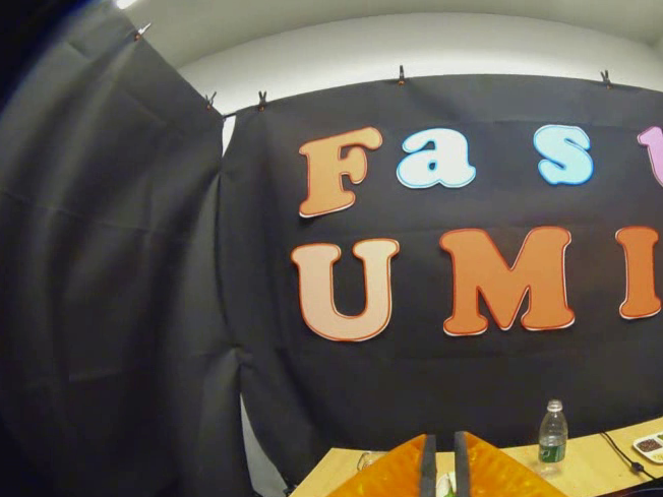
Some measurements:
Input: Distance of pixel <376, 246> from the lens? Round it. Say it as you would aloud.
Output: thirty-four inches
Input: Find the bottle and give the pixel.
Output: <553, 432>
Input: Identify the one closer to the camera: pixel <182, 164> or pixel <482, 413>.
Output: pixel <482, 413>
